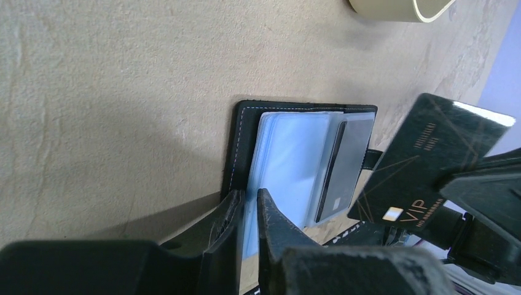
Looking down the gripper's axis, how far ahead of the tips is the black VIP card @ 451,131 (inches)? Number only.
0.7
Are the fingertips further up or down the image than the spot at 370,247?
up
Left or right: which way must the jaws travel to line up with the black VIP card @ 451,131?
right
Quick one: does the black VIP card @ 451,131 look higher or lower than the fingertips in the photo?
higher
